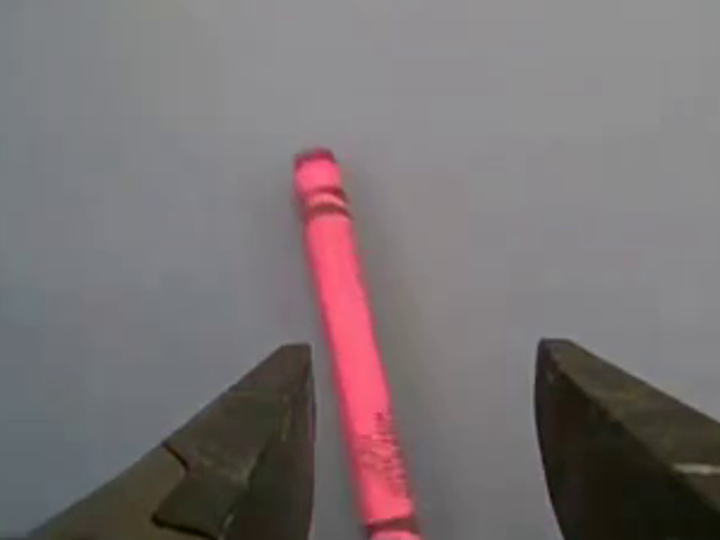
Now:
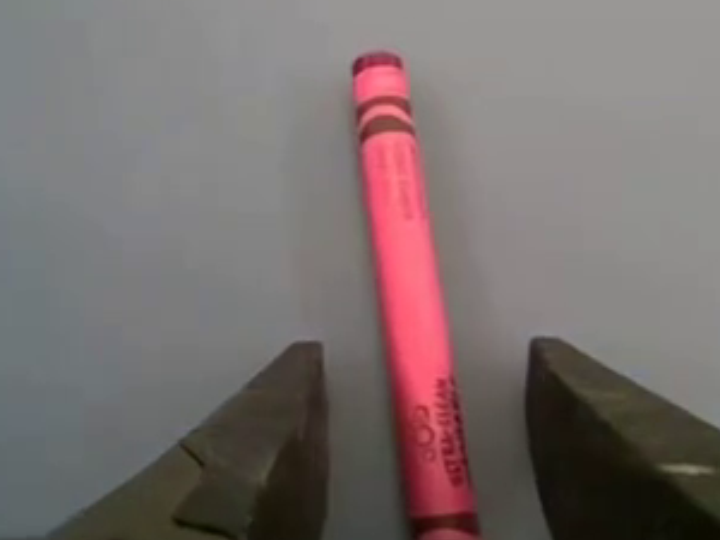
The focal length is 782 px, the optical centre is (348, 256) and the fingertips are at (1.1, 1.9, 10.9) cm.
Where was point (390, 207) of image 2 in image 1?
[331, 275]
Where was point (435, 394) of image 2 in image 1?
[375, 425]
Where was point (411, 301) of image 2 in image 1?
[353, 349]
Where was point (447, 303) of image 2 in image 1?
[382, 350]
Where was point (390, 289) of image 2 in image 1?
[335, 340]
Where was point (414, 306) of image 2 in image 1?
[355, 352]
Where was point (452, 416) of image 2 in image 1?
[391, 441]
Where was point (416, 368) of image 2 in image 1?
[359, 403]
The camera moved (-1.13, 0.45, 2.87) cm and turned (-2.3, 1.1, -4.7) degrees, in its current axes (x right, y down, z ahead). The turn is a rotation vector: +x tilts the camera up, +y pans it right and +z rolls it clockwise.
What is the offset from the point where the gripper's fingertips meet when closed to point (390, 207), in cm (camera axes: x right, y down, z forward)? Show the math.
Same point in image 1: (331, 275)
Lens distortion: small
Without the rotation = (331, 275) rotated by (2.3, -1.1, 4.7) degrees = (316, 242)
Parallax in x = 316 − 390 = -74 px
Pixels from centre = 316 − 348 = -32 px
Depth = (focal length × move right − pixels from centre × move ahead) / parallax = (782 × (-1.13) − (-32) × 2.87) / (-74) = (-883.66 − (-91.84)) / (-74) = -791.82 / (-74) = 10.7 cm
Right of the camera = (x − centre x) × depth / focal length = (390 − 348) × 10.7 / 782 = 0.6 cm
Down from the camera = (y − centre y) × depth / focal length = (207 − 256) × 10.7 / 782 = -0.7 cm
From the fingertips = (right, down, depth) − fingertips = (0.6, -0.7, 10.7) − (1.1, 1.9, 10.9) = (-0.5, -2.6, -0.2) cm
Would the fingertips close on that exact spot? no
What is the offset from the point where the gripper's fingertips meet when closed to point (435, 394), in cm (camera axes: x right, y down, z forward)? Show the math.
Same point in image 1: (375, 425)
Lens distortion: small
Without the rotation = (375, 425) rotated by (2.3, -1.1, 4.7) degrees = (347, 393)
Parallax in x = 347 − 435 = -88 px
Pixels from centre = 347 − 348 = -1 px
Depth = (focal length × move right − pixels from centre × move ahead) / parallax = (782 × (-1.13) − (-1) × 2.87) / (-88) = (-883.66 − (-2.87)) / (-88) = -880.79 / (-88) = 10.0 cm
Right of the camera = (x − centre x) × depth / focal length = (435 − 348) × 10.0 / 782 = 1.1 cm
Down from the camera = (y − centre y) × depth / focal length = (394 − 256) × 10.0 / 782 = 1.8 cm
From the fingertips = (right, down, depth) − fingertips = (1.1, 1.8, 10.0) − (1.1, 1.9, 10.9) = (0.0, -0.1, -0.9) cm
Would the fingertips close on that exact spot? yes
